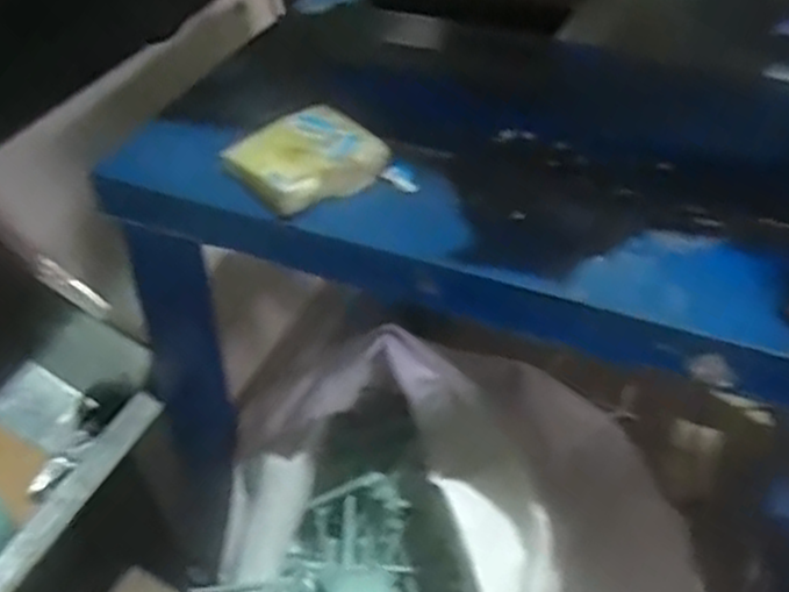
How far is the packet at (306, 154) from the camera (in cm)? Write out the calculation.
Opposite edges: (240, 182), (375, 135)
Actual size ≈ 10.7 cm
Size in pixels = √((375 - 240)² + (182 - 135)²) = 143 px
Focal length ≈ 900 px
Distance = focal length × actual size / size in pixels = 900 × 10.7 / 143 = 67.3 cm
